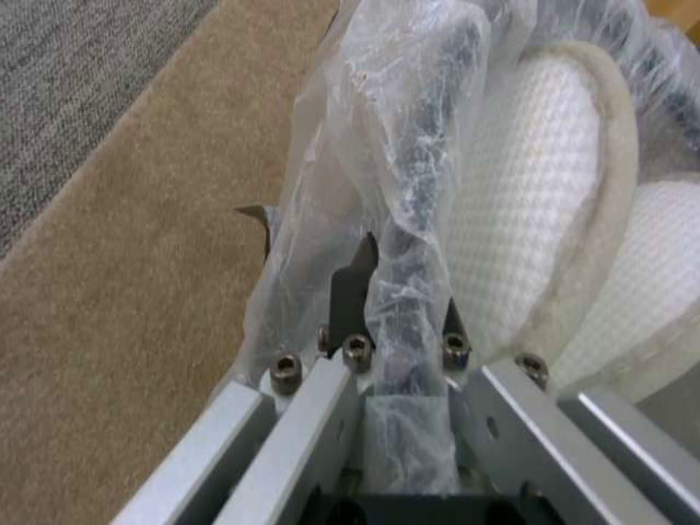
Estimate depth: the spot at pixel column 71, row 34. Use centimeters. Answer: 37.5 centimeters
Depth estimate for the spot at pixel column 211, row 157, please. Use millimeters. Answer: 392 millimeters
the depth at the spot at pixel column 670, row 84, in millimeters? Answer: 162 millimeters
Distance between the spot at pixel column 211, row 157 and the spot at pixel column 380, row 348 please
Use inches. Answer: 13.7 inches
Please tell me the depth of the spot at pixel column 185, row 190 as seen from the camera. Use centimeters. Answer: 37.3 centimeters
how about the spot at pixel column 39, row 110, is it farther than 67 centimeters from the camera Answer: No
